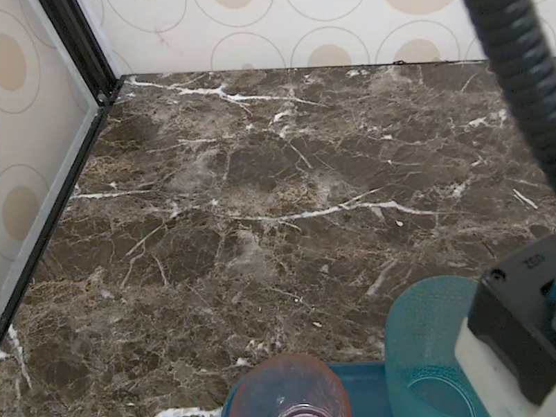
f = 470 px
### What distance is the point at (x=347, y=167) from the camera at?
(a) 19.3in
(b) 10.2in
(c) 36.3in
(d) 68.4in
a

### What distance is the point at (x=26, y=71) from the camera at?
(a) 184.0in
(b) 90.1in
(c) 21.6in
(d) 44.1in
c

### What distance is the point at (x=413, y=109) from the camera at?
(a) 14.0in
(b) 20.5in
b

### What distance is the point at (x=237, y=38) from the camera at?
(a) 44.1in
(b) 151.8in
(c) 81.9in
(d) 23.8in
d

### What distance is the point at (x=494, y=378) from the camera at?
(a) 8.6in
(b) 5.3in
b

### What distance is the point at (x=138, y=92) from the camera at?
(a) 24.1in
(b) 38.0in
a

